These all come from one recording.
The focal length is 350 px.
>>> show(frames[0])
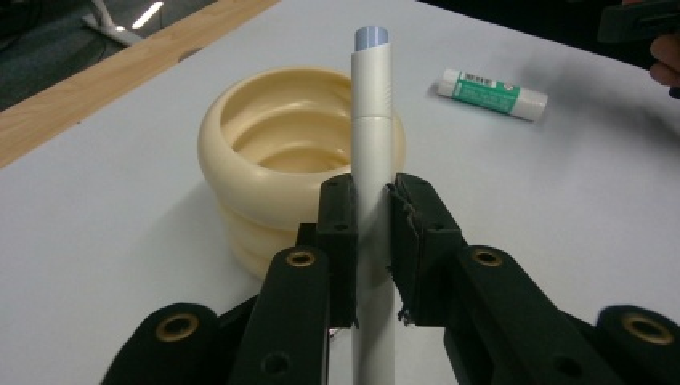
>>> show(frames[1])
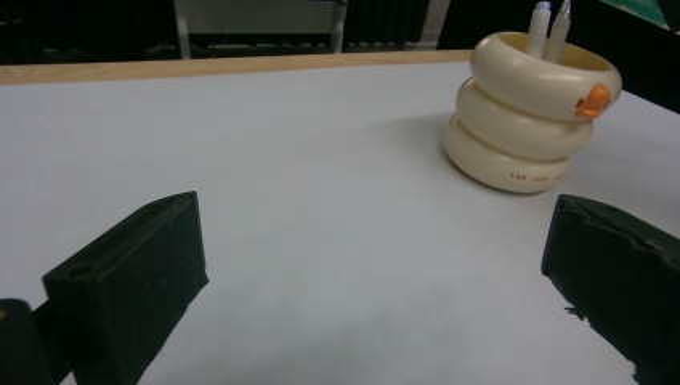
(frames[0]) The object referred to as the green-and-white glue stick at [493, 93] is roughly 9.9 cm long.
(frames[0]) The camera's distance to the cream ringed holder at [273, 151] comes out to 23.4 cm.
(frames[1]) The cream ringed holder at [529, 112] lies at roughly 23.3 cm from the camera.
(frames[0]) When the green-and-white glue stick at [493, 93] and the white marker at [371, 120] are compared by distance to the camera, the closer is the white marker.
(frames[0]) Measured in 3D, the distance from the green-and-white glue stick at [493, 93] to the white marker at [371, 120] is 27.5 cm.
